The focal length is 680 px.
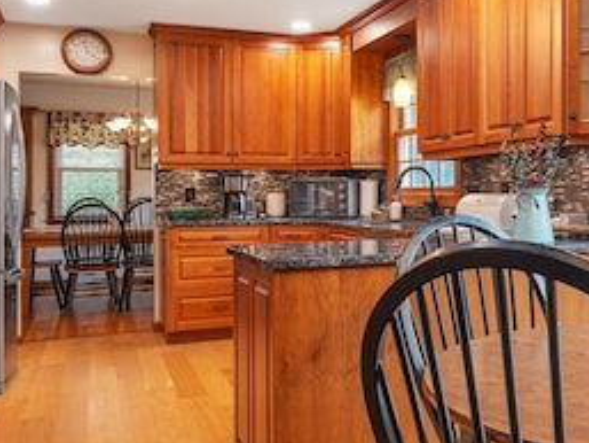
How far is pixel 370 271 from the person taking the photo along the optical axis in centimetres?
216

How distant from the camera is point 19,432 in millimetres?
3305

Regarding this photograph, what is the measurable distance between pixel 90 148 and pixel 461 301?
301 inches

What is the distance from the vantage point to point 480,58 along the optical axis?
3.31 m

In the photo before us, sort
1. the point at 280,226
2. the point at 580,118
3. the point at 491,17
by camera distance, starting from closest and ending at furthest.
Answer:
the point at 580,118, the point at 491,17, the point at 280,226

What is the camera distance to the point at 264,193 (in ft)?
19.6

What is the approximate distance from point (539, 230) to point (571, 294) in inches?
13.6

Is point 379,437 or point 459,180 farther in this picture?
point 459,180

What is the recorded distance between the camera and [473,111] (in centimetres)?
339

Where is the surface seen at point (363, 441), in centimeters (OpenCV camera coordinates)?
(23, 69, 220)

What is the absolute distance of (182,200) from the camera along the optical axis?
18.9ft

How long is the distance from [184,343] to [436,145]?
237 centimetres

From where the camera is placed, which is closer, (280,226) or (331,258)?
(331,258)

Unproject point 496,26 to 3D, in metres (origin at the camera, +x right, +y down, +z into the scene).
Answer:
(0.99, -0.95, 3.18)

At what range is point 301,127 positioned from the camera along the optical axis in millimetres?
5620

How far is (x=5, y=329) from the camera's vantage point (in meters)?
4.03

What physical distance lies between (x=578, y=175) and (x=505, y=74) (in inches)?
23.5

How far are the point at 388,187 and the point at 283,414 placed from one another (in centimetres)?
340

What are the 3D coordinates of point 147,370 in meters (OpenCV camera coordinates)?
(-0.83, 0.87, 4.33)

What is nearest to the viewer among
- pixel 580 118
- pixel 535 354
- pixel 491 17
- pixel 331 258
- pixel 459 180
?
pixel 535 354

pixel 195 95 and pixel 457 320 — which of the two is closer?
pixel 457 320

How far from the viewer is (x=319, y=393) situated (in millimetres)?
2146

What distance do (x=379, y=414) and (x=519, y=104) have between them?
2390 millimetres
